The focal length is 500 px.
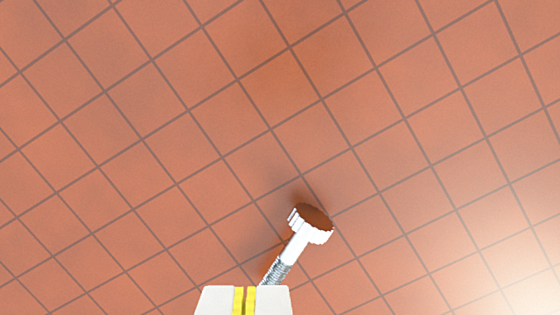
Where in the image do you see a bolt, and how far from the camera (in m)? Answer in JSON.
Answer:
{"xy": [305, 231], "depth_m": 0.203}

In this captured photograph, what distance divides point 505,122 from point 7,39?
200 millimetres

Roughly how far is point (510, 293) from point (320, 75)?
137 mm

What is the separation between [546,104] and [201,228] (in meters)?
0.15

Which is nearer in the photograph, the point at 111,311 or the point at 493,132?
the point at 493,132

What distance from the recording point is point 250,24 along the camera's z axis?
190 millimetres

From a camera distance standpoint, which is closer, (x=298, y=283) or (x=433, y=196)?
(x=433, y=196)

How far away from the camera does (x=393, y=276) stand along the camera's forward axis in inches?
9.13

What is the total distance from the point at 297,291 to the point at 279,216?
4.1cm

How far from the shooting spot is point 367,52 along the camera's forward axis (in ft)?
0.63

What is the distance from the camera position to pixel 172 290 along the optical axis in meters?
0.24

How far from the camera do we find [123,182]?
219 mm

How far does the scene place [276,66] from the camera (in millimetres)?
196

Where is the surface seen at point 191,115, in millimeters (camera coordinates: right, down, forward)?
(-36, -17, 205)

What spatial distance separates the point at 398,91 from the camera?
198mm

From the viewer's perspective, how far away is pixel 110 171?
21.7 centimetres

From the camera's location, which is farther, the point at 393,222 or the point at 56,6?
the point at 393,222

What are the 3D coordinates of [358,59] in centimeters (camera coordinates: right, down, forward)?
(3.0, -3.8, 19.4)
